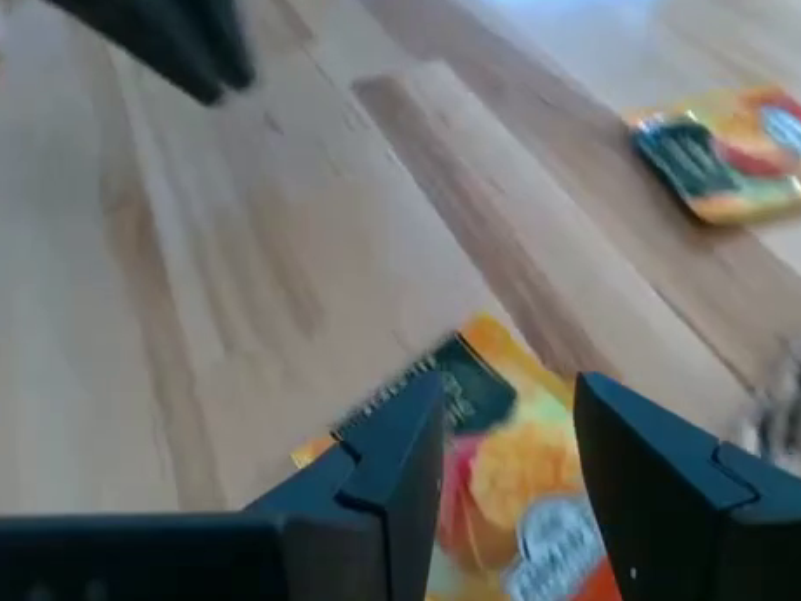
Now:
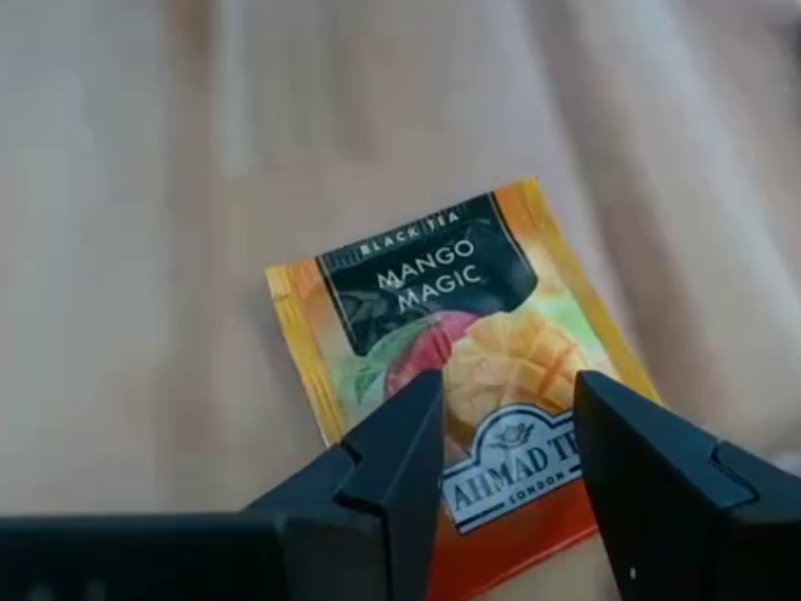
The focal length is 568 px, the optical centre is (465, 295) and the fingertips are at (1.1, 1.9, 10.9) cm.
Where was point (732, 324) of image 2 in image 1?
[648, 369]
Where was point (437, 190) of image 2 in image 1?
[394, 337]
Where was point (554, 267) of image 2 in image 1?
[529, 376]
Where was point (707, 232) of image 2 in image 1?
[607, 306]
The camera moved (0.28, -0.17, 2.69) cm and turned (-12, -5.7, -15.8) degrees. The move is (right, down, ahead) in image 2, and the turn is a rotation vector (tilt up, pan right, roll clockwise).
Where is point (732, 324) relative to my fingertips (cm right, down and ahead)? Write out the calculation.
Match in image 1: (648, 369)
Lens distortion: small
With the camera's turn undone = (648, 369) rotated by (12, 5.7, 15.8) degrees = (697, 307)
Disparity in x = 697 − 732 = -35 px
Pixels from centre = 697 − 465 = 232 px
Depth = (focal length × move right − pixels from centre × move ahead) ÷ disparity = (568 × 0.28 − 232 × 2.69) ÷ (-35) = (159.04 − 624.08) ÷ (-35) = -465.04 ÷ (-35) = 13.3 cm
Right of the camera = (x − centre x) × depth ÷ focal length = (732 − 465) × 13.3 ÷ 568 = 6.3 cm
Down from the camera = (y − centre y) × depth ÷ focal length = (324 − 295) × 13.3 ÷ 568 = 0.7 cm
Offset = (right, down, depth) − fingertips = (6.3, 0.7, 13.3) − (1.1, 1.9, 10.9) = (5.2, -1.2, 2.4) cm
Would closing now pinch that exact spot? no
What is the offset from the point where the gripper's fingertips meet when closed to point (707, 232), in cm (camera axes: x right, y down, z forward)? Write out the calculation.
Match in image 1: (607, 306)
Lens distortion: small
With the camera's turn undone = (607, 306) rotated by (12, 5.7, 15.8) degrees = (678, 234)
Disparity in x = 678 − 707 = -29 px
Pixels from centre = 678 − 465 = 213 px
Depth = (focal length × move right − pixels from centre × move ahead) ÷ disparity = (568 × 0.28 − 213 × 2.69) ÷ (-29) = (159.04 − 572.97) ÷ (-29) = -413.93 ÷ (-29) = 14.3 cm
Right of the camera = (x − centre x) × depth ÷ focal length = (707 − 465) × 14.3 ÷ 568 = 6.1 cm
Down from the camera = (y − centre y) × depth ÷ focal length = (232 − 295) × 14.3 ÷ 568 = -1.6 cm
Offset = (right, down, depth) − fingertips = (6.1, -1.6, 14.3) − (1.1, 1.9, 10.9) = (5.0, -3.5, 3.4) cm
Would closing now pinch that exact spot? no
